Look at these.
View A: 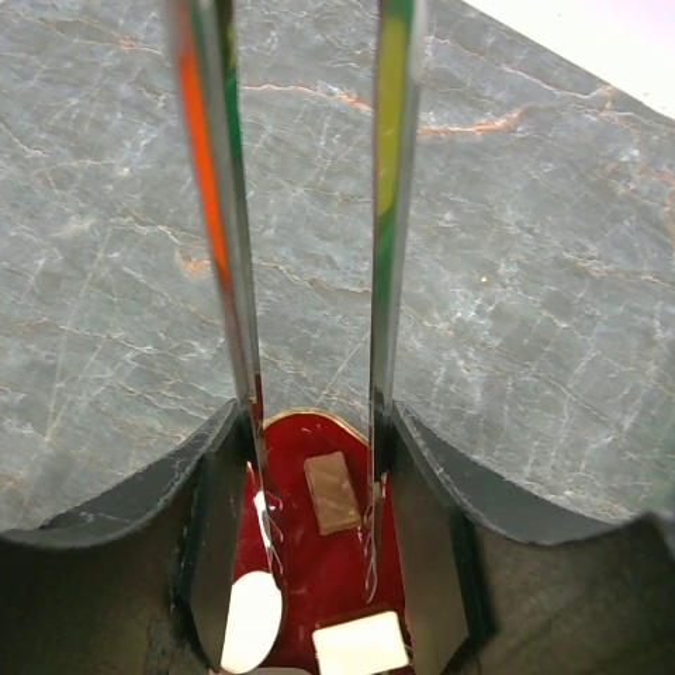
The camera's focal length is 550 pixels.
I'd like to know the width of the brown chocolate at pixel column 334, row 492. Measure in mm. Roughly 19 mm.
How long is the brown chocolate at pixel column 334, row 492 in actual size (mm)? Roughly 34 mm.
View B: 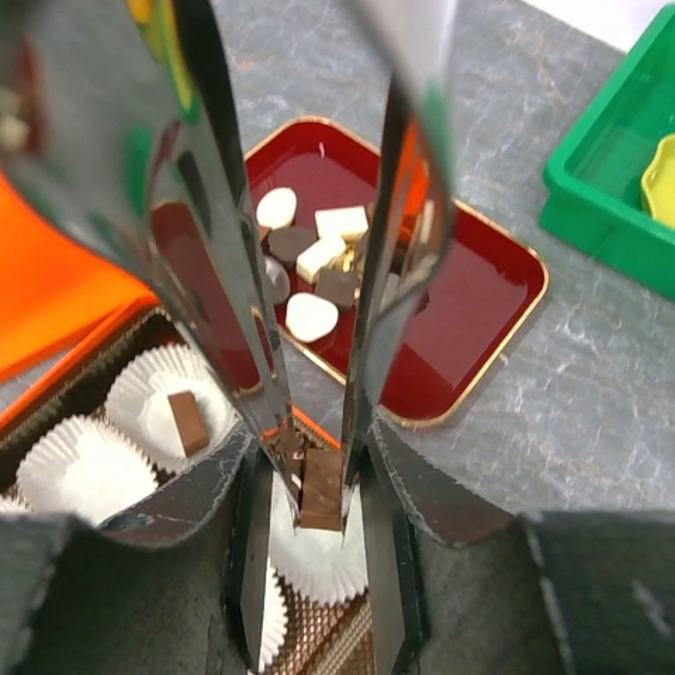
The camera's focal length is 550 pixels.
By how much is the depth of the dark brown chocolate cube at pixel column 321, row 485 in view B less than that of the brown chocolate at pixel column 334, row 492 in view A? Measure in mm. 124 mm.
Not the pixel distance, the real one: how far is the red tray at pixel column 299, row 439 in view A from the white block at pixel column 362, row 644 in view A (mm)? Roughly 92 mm.
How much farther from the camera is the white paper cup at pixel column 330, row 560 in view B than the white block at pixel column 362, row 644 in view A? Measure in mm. 60 mm.
